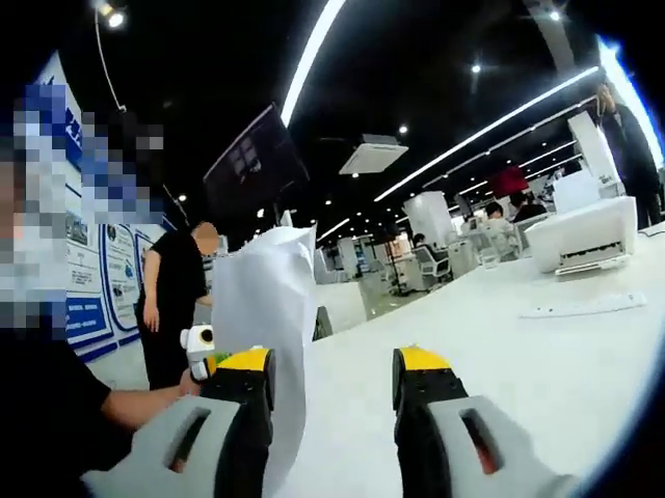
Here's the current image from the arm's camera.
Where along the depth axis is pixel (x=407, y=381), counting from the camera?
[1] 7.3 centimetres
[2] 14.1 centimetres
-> 1
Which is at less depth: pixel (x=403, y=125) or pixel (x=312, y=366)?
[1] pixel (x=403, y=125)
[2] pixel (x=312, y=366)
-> 2
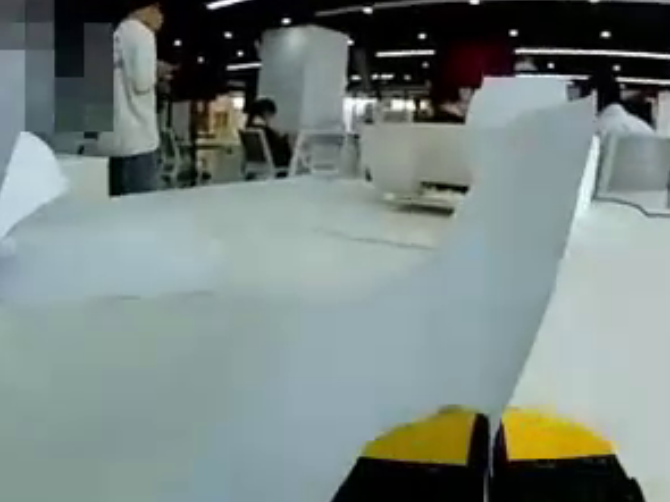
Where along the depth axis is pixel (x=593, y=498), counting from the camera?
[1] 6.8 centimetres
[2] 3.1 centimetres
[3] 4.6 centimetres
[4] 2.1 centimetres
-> 1
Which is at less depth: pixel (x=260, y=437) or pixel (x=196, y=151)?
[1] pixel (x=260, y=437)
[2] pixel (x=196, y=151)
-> 1
